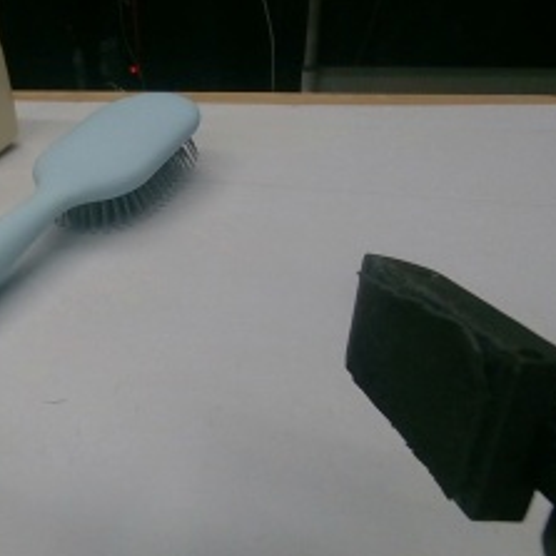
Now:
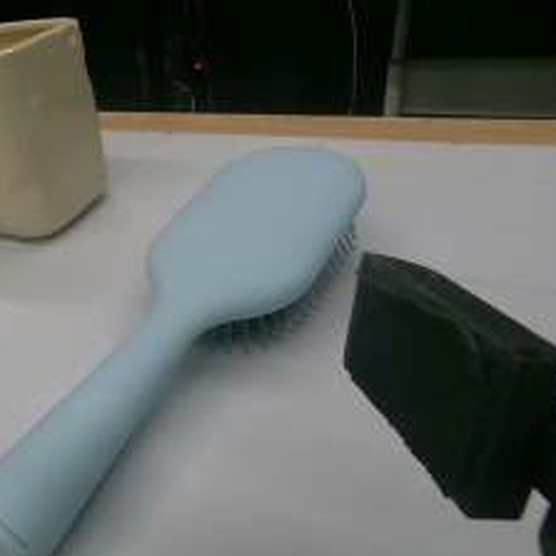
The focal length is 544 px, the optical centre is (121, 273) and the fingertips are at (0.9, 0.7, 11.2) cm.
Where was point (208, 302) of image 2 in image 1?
[70, 187]
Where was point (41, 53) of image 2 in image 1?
out of view
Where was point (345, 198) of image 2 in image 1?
[182, 121]
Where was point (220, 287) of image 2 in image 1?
[80, 177]
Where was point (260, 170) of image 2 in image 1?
[125, 106]
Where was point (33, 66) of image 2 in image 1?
out of view
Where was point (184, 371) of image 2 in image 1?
[56, 246]
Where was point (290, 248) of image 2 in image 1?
[134, 151]
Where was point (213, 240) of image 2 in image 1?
[80, 150]
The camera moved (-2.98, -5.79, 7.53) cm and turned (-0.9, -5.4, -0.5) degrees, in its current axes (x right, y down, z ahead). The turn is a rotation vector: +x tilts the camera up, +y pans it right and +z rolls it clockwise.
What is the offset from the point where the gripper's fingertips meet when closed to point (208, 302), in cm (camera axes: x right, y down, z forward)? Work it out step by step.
Match in image 1: (70, 187)
Lens distortion: small
Corrected for the turn = (70, 187) rotated by (0.9, 5.4, 0.5) degrees = (122, 178)
Disparity in y = 178 − 302 = -124 px
Pixels from centre = 178 − 273 = -95 px
Depth = (focal length × move down − pixels from centre × move ahead) / disparity = (544 × (-5.79) − (-95) × 7.53) / (-124) = (-3149.76 − (-715.35)) / (-124) = -2434.41 / (-124) = 19.6 cm
Right of the camera = (x − centre x) × depth / focal length = (208 − 121) × 19.6 / 544 = 3.1 cm
Down from the camera = (y − centre y) × depth / focal length = (302 − 273) × 19.6 / 544 = 1.0 cm
From the fingertips = (right, down, depth) − fingertips = (3.1, 1.0, 19.6) − (0.9, 0.7, 11.2) = (2.2, 0.3, 8.4) cm
Between the fingers? no
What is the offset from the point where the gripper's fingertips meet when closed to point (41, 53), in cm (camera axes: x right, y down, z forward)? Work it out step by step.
Match in image 1: out of view, so can't triangulate
Depth ≈ 27.2 cm
Right of the camera = (x − centre x) × depth / focal length = (41 − 121) × 27.2 / 544 = -4.0 cm
Down from the camera = (y − centre y) × depth / focal length = (53 − 273) × 27.2 / 544 = -11.0 cm
From the fingertips = (right, down, depth) − fingertips = (-4.0, -11.0, 27.2) − (0.9, 0.7, 11.2) = (-4.9, -11.7, 16.0) cm
Between the fingers? no
